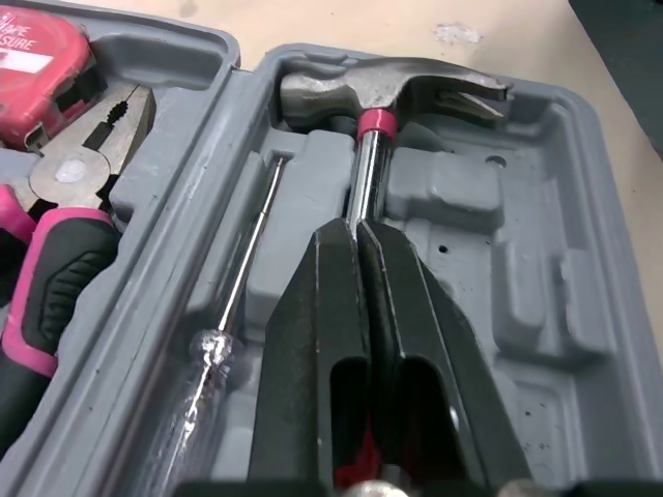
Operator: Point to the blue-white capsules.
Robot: Not visible
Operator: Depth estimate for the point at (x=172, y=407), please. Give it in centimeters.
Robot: About 8.9 cm
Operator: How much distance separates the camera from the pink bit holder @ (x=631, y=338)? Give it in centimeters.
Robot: No pink bit holder in this image
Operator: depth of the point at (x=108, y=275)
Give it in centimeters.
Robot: About 9.7 cm
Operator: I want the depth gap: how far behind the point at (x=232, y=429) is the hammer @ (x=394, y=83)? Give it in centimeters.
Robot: About 4.0 cm
